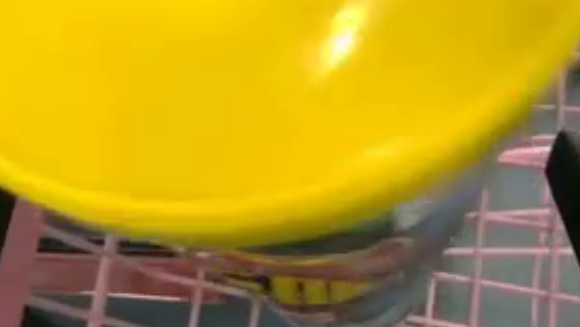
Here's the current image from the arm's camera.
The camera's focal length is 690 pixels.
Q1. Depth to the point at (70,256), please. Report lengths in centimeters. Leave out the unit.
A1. 40.3

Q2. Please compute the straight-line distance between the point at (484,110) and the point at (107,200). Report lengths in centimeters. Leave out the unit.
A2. 2.8

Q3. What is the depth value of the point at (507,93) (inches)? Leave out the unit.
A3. 2.0

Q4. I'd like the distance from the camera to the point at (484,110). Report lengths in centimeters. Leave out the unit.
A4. 4.9

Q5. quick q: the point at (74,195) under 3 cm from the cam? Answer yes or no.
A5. No.

